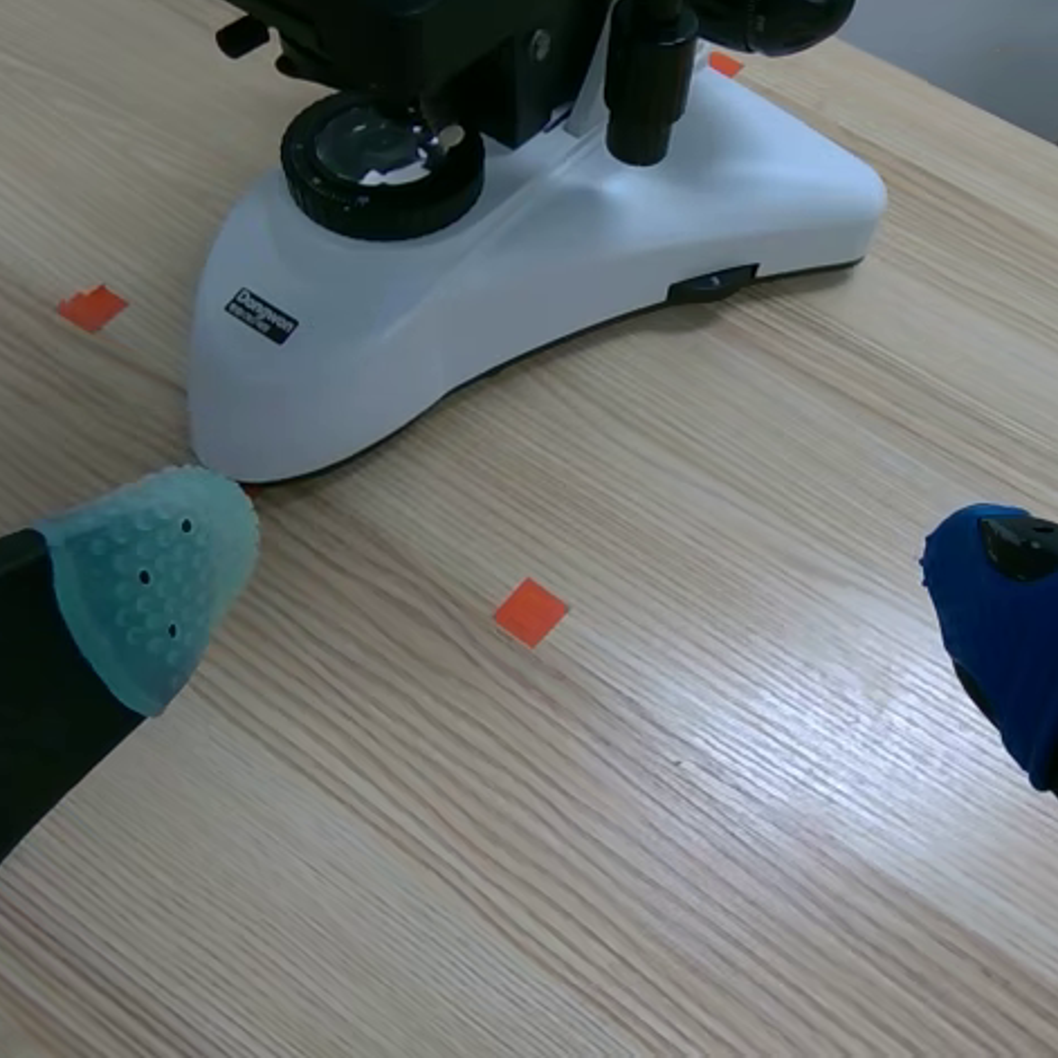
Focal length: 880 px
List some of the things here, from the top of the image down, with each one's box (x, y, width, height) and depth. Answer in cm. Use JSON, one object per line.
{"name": "orange tape square", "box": [58, 285, 70, 47], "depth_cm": 33.8}
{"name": "orange tape square", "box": [494, 580, 74, 69], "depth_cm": 30.1}

